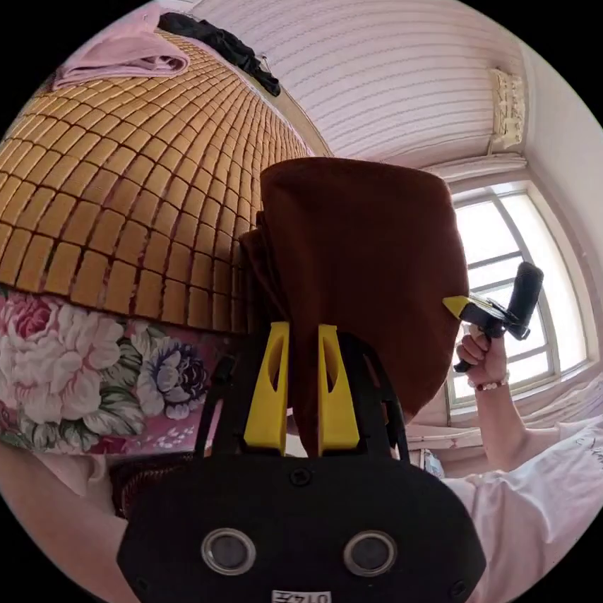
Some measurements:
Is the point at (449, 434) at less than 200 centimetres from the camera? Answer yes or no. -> Yes.
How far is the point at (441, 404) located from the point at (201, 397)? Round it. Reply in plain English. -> The point at (441, 404) and the point at (201, 397) sit about 199 centimetres from each other.
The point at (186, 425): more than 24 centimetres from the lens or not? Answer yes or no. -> No.
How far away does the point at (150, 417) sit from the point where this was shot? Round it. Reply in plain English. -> The distance between the camera and the point at (150, 417) comes out to 11 centimetres.
